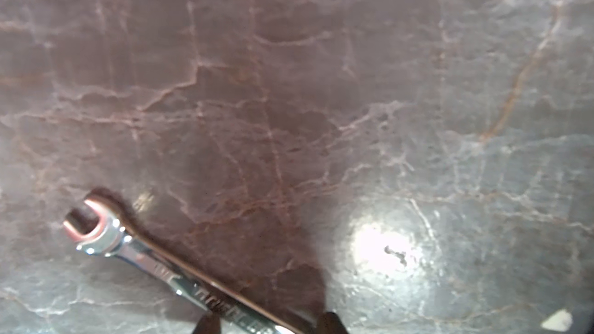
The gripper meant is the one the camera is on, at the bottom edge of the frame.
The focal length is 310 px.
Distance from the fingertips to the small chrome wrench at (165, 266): 3.7 centimetres.
